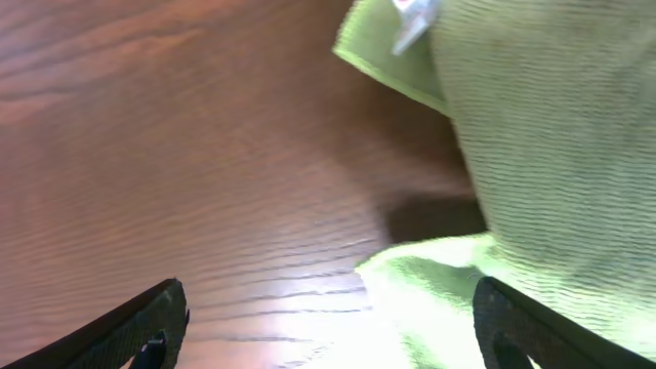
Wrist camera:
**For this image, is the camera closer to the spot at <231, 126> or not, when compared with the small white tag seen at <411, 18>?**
No

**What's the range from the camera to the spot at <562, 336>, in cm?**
6.2

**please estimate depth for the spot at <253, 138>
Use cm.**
17.7

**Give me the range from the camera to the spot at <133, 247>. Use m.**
0.204

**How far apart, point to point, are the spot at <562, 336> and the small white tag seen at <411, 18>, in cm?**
11.7

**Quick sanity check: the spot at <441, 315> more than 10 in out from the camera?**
No

